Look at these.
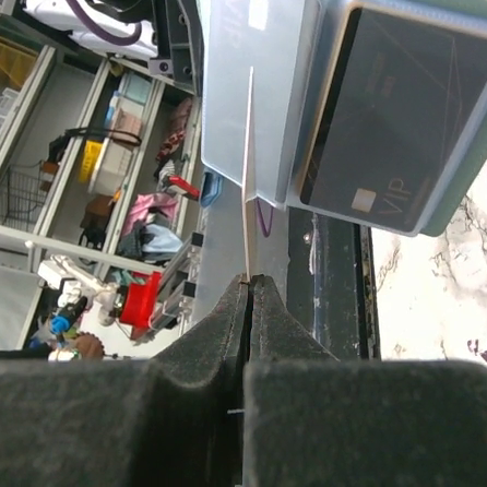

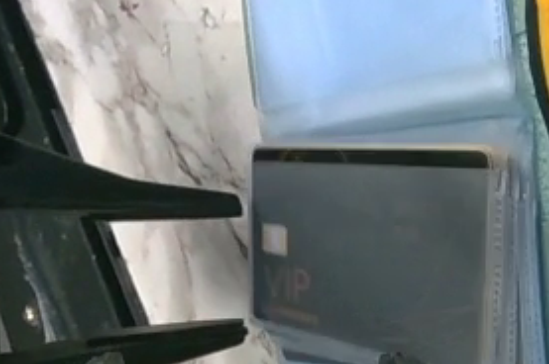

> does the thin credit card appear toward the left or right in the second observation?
right
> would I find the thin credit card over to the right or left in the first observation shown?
right
